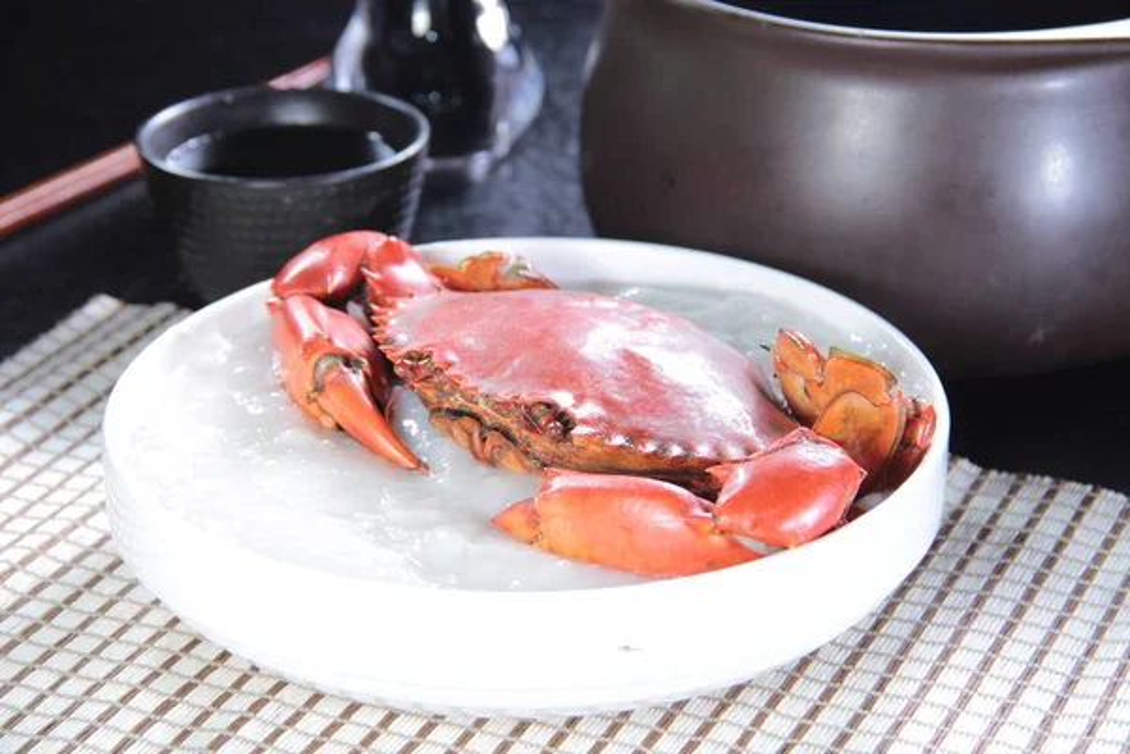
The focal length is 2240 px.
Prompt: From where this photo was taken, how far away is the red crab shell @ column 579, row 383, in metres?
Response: The range from the camera to the red crab shell @ column 579, row 383 is 0.666 metres.

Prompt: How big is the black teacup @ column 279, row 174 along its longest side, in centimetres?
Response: The actual length of the black teacup @ column 279, row 174 is close to 10.7 centimetres.

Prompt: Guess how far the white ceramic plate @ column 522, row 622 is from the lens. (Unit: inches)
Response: Along the camera's viewing axis, the white ceramic plate @ column 522, row 622 is 23.2 inches out.

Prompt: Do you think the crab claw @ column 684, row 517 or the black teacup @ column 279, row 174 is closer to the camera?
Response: Weighing the crab claw @ column 684, row 517 against the black teacup @ column 279, row 174 for camera distance, the nearer is the crab claw.

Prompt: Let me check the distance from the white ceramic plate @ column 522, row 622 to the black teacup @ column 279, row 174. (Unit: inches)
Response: The distance of the white ceramic plate @ column 522, row 622 from the black teacup @ column 279, row 174 is about 14.0 inches.

